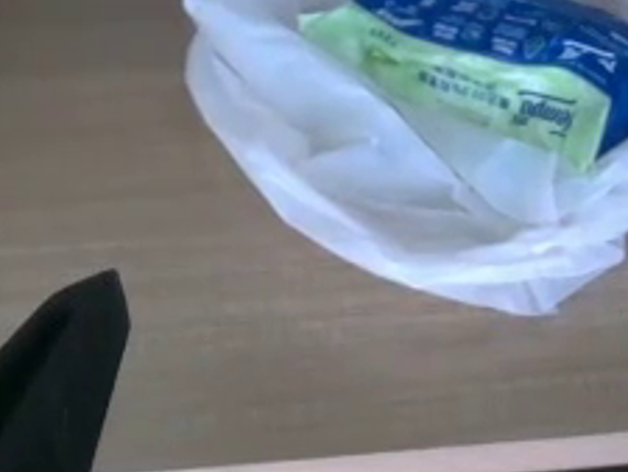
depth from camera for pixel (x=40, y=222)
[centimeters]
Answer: Approx. 47.9 centimetres
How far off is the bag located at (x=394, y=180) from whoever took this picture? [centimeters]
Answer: Approx. 43.4 centimetres
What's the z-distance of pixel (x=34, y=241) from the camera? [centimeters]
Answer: Approx. 47.1 centimetres
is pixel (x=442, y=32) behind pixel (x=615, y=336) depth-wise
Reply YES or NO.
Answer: YES
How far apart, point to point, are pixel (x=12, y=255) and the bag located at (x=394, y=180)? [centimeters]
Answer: Approx. 19.1 centimetres
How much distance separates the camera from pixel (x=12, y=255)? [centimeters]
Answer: Approx. 46.5 centimetres
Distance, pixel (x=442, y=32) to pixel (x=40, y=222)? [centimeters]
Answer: Approx. 22.5 centimetres
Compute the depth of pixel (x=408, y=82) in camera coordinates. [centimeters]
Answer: Approx. 46.9 centimetres
